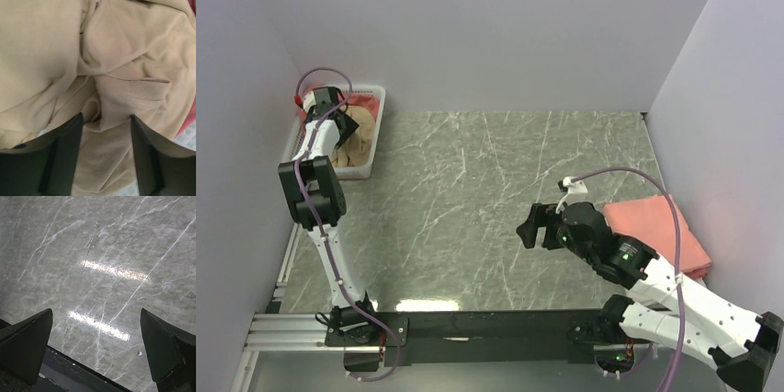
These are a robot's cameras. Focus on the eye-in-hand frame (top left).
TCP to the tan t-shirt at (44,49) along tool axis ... 2.1 cm
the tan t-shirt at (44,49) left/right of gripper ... left
